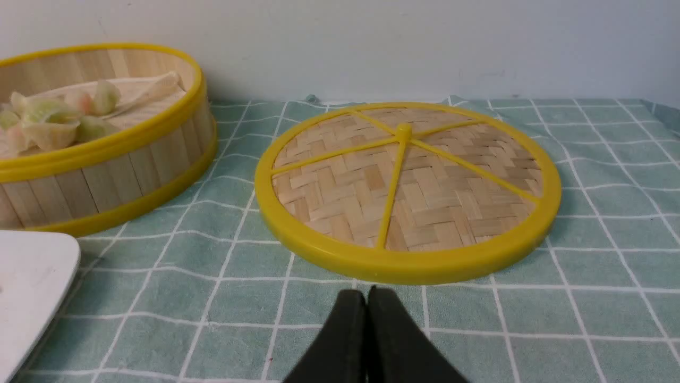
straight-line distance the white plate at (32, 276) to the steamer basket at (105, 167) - 0.09 m
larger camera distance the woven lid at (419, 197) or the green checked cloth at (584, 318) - the woven lid
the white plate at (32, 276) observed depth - 0.33 m
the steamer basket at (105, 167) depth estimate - 0.36 m
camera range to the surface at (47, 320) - 0.29 m
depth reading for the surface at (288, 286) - 0.33 m
